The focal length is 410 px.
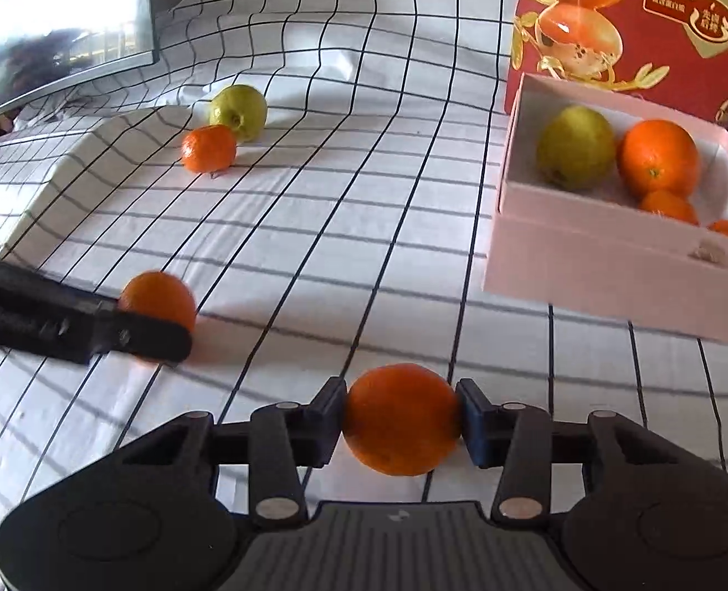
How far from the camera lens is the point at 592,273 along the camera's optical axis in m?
0.178

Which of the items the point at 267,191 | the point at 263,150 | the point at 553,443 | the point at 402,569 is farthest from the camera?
the point at 263,150

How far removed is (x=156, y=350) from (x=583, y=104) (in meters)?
0.343

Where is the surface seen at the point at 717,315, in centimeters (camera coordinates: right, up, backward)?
(18.7, -1.2, -16.0)

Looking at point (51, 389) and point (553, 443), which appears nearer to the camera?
point (553, 443)

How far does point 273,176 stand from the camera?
0.316m

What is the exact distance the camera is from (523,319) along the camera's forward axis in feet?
0.652

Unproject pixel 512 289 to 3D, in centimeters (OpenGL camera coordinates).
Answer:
(7.7, 0.3, -20.5)

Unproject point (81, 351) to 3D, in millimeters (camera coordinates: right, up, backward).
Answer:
(-90, -18, -107)

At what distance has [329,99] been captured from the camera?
15.25 inches

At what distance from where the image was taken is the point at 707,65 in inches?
8.12

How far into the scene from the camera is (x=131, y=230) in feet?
0.939

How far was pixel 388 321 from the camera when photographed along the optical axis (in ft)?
0.676

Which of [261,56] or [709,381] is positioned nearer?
[709,381]

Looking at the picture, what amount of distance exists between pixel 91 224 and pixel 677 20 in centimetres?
52.1

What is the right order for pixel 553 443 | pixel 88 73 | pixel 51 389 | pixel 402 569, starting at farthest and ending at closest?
pixel 88 73 → pixel 51 389 → pixel 553 443 → pixel 402 569

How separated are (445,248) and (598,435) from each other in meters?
0.178

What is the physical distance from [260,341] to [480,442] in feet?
0.437

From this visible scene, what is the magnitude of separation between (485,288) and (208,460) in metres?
0.172

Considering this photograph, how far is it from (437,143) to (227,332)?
24.0cm

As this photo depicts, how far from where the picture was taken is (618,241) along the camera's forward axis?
0.160 meters

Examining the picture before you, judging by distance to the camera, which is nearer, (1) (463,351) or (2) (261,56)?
(1) (463,351)

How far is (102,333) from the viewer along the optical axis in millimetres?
122
